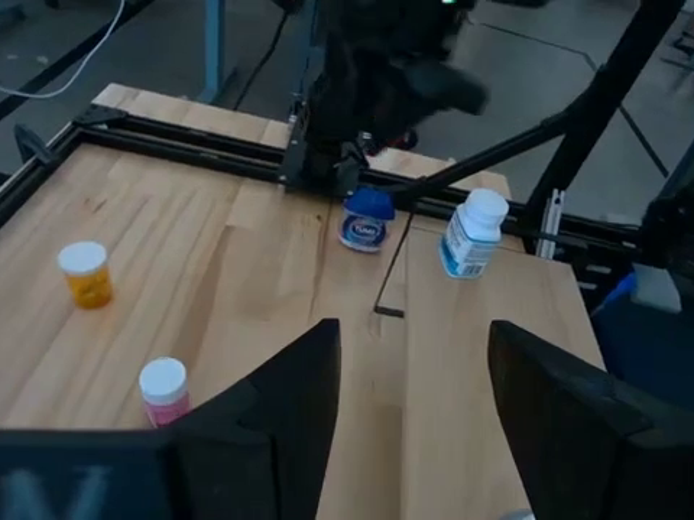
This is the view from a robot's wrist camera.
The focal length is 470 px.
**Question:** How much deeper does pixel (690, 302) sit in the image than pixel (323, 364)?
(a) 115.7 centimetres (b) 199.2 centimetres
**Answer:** a

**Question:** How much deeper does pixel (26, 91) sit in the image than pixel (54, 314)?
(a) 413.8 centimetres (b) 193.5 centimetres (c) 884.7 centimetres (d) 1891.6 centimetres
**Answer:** b

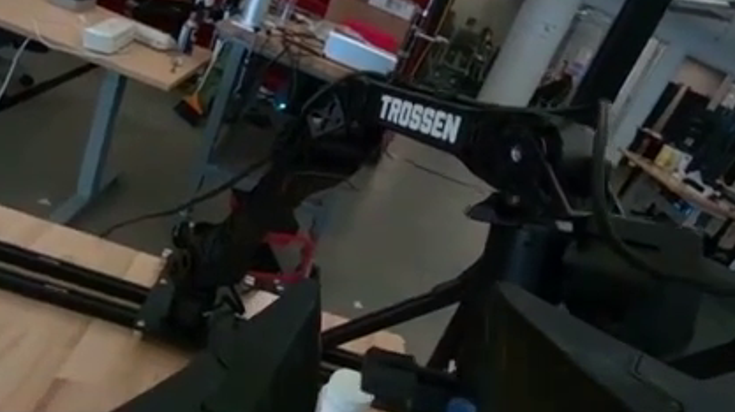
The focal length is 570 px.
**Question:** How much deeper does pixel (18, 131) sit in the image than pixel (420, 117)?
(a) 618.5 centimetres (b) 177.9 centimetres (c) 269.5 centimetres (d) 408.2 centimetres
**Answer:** c

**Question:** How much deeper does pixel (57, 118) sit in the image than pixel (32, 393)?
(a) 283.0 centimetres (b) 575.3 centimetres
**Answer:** a

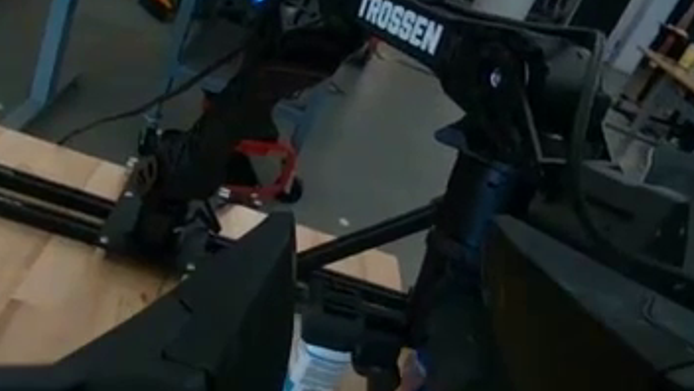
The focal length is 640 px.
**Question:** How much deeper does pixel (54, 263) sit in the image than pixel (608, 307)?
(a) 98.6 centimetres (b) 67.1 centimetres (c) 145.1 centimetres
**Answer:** b

